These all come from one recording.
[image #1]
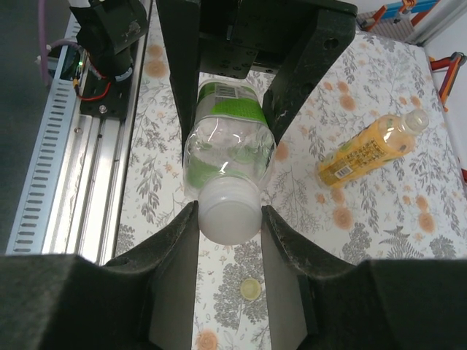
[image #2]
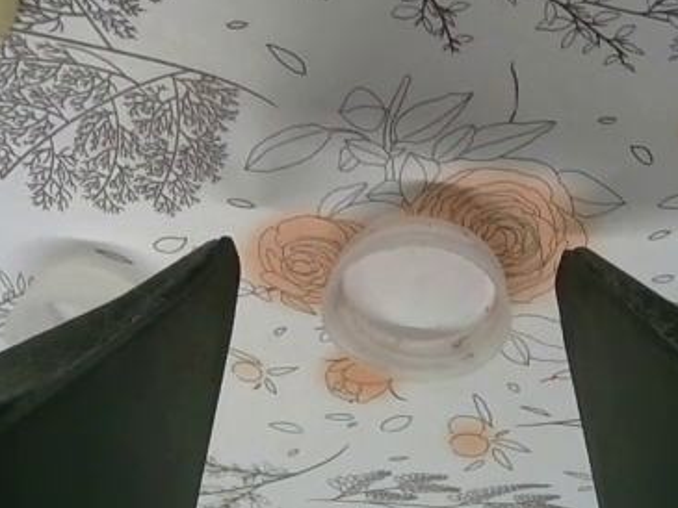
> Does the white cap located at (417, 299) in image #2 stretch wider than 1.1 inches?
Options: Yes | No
Yes
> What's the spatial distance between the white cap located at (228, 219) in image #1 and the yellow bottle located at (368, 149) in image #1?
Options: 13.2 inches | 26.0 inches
13.2 inches
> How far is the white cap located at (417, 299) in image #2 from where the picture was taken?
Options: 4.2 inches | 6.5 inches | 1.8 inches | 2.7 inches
6.5 inches
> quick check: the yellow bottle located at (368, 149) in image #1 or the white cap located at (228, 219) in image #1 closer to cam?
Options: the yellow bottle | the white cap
the white cap
